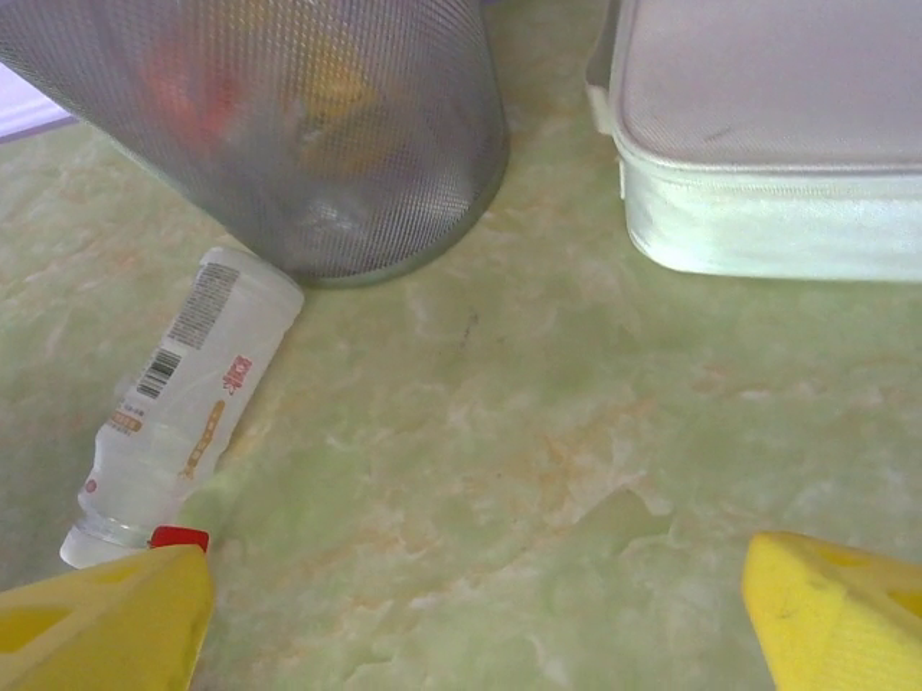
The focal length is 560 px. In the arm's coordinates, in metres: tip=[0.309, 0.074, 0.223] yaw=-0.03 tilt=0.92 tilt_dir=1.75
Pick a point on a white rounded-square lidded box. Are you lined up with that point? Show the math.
White rounded-square lidded box: pixel (778, 144)
Where the gripper would land if it went straight down: (594, 600)
Gap right in the image: about 0.109 m
Gap up in the image: about 0.173 m
Image right, in the arm's axes = (cos(yaw), sin(yaw)) = (cos(-0.03), sin(-0.03)) = (1.000, -0.030)
Image up, in the arm's axes = (-sin(yaw), cos(yaw)) = (0.030, 1.000)
Move = gap right * image right + gap up * image up = 0.109 * (1.000, -0.030) + 0.173 * (0.030, 1.000) = (0.114, 0.170) m
Target = tip + move = (0.309, 0.074) + (0.114, 0.170) = (0.423, 0.244) m
Distance to move = sqrt(0.114^2 + 0.170^2) = 0.205 m
Lined up (within 0.02 m)? 0.205 >= 0.02, so no
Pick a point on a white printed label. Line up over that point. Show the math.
White printed label: pixel (195, 380)
Where the gripper would land if it went straight down: (594, 600)
Gap right in the image: about -0.205 m
Gap up in the image: about 0.120 m
Image right, in the arm's axes = (cos(yaw), sin(yaw)) = (cos(-0.03), sin(-0.03)) = (1.000, -0.030)
Image up, in the arm's axes = (-sin(yaw), cos(yaw)) = (0.030, 1.000)
Move = gap right * image right + gap up * image up = -0.205 * (1.000, -0.030) + 0.120 * (0.030, 1.000) = (-0.201, 0.126) m
Target = tip + move = (0.309, 0.074) + (-0.201, 0.126) = (0.108, 0.200) m
Distance to move = sqrt((-0.201)^2 + 0.126^2) = 0.237 m
Lined up to begin with (within 0.02 m)? 0.237 >= 0.02, so no
